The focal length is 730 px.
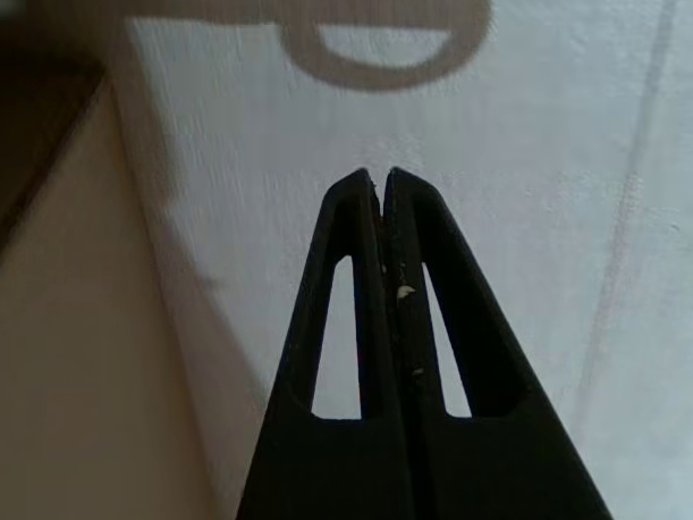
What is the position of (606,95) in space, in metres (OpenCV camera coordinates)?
(0.073, -0.047, 0.207)

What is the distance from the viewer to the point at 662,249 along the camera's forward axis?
24.4cm

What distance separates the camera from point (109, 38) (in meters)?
0.207

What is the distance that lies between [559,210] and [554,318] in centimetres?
5.2

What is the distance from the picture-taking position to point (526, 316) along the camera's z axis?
272 mm

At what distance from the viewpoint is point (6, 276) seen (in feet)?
0.546

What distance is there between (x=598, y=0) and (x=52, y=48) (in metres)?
0.155

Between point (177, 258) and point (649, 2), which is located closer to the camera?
point (649, 2)

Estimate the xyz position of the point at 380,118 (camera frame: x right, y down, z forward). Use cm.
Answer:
(1.0, -4.3, 21.8)

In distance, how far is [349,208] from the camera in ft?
0.464

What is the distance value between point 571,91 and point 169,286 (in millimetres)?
159

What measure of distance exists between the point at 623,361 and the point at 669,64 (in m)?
0.127

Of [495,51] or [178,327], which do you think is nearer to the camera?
[495,51]

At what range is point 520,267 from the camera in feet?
0.837

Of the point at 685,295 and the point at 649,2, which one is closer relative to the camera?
the point at 649,2

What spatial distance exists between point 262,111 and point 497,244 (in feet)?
0.299

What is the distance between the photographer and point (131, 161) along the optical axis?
0.238 meters

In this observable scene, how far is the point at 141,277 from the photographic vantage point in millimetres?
252

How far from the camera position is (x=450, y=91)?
21.0cm

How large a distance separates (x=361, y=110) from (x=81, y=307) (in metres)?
0.099

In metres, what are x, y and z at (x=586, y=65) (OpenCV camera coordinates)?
(0.066, -0.054, 0.201)
